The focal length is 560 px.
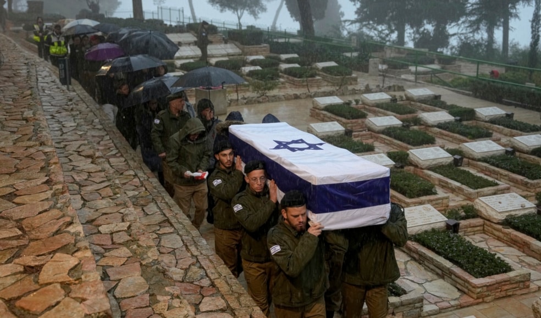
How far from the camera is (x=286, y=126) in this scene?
6500 millimetres

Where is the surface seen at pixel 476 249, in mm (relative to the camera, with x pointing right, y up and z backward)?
(2753, -1203, -7480)

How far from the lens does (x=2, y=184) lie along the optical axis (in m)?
6.06

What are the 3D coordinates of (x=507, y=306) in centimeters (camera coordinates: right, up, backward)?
(278, -173, -659)

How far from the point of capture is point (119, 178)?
7.95 metres

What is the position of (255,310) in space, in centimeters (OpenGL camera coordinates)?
(-13, -132, -489)

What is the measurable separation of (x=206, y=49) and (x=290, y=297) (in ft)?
67.1

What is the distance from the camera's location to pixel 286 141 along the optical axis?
5.59 meters

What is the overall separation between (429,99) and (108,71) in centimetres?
1046

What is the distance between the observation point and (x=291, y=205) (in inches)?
170

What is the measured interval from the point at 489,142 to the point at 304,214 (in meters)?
8.68

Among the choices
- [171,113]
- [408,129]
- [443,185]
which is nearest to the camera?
[171,113]

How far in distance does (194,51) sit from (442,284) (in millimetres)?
20410

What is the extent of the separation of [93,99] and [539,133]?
34.3ft

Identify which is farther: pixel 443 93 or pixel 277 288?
pixel 443 93

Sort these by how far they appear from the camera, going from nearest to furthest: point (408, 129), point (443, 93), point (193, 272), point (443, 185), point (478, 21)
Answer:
point (193, 272) < point (443, 185) < point (408, 129) < point (443, 93) < point (478, 21)

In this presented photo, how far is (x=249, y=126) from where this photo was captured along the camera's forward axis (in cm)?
638

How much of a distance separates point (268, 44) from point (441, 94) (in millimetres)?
11766

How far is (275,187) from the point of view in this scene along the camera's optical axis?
16.4ft

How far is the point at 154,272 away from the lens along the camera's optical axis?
521cm

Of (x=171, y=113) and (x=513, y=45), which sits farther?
(x=513, y=45)

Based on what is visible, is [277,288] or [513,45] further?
[513,45]

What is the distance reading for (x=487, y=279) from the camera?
6727mm
